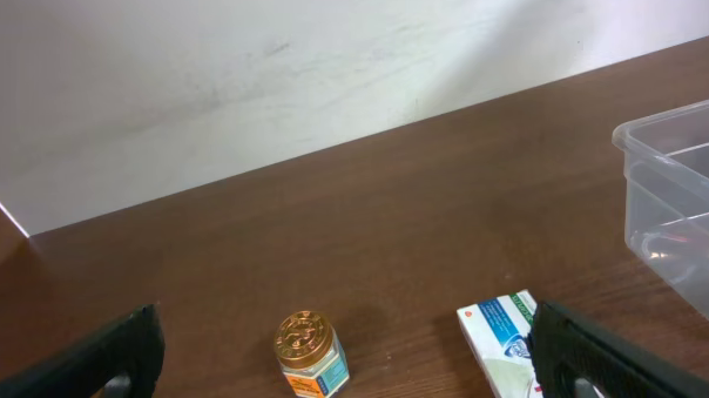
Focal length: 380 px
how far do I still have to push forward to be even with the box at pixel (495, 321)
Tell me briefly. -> The approach-axis offset between the TCP and the box at pixel (495, 321) is 11.2 centimetres.
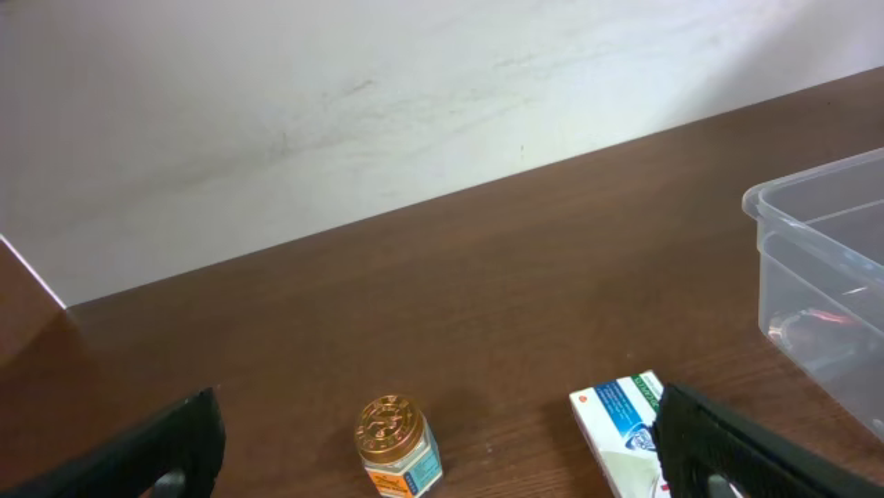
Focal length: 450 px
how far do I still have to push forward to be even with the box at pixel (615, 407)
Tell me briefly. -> The approach-axis offset between the TCP and the box at pixel (615, 407) is 11.2 centimetres.
